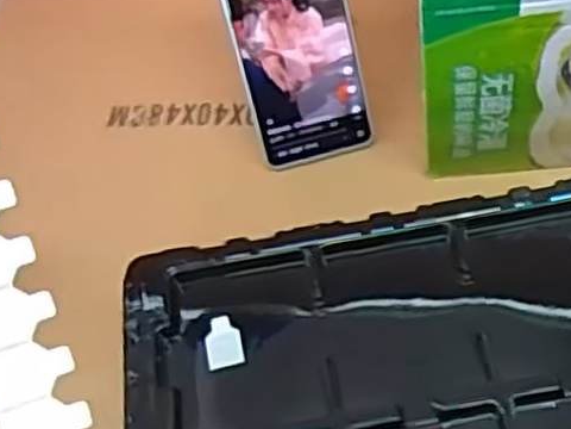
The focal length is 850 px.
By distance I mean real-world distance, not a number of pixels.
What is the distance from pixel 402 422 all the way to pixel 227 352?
0.338 feet

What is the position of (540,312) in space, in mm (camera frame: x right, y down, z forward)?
(139, 53, 447)

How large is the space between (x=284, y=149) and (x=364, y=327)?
0.555 ft

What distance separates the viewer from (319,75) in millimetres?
575

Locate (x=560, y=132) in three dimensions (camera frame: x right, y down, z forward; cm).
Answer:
(18.0, -5.3, 53.2)

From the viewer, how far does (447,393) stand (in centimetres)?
44.3

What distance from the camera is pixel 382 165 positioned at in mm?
599

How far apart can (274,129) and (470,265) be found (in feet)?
0.587

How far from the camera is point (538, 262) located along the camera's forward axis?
47.4 cm

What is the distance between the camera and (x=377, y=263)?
0.483 metres

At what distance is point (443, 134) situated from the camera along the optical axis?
0.530 metres

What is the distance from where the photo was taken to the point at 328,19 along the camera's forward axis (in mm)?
557

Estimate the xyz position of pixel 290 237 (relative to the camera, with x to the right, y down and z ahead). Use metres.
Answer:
(0.005, 0.013, 0.493)

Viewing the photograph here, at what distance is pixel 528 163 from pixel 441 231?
11.4 cm

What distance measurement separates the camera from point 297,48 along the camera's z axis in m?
0.564

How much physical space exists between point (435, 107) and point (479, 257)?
9.8cm

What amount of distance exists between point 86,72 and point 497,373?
1.274 ft

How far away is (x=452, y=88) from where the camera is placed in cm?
49.1
